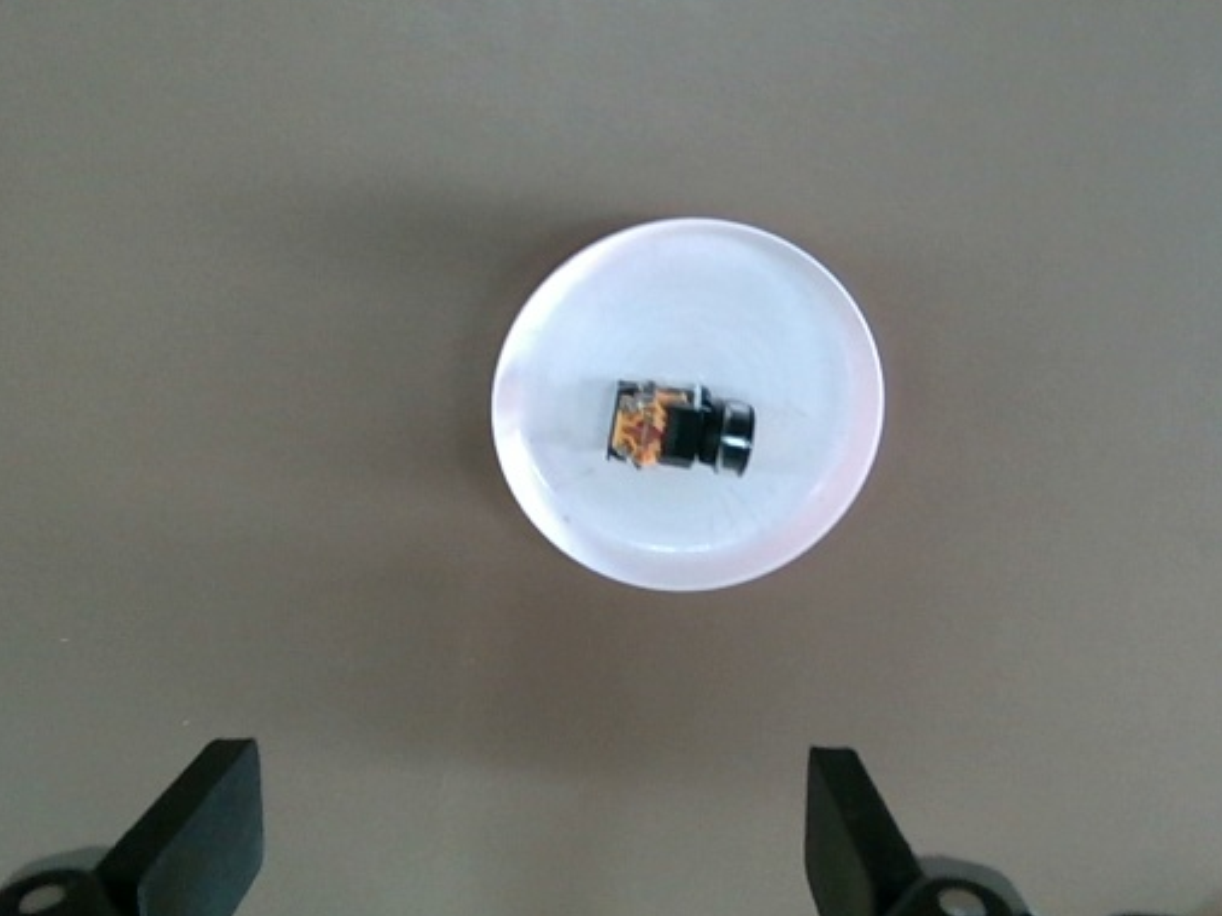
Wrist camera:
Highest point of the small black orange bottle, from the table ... 2.9 centimeters.
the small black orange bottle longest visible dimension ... 6.5 centimeters.
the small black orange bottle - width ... 3.8 centimeters.
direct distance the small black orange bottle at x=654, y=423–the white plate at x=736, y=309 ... 6.6 centimeters.
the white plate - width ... 18.6 centimeters.
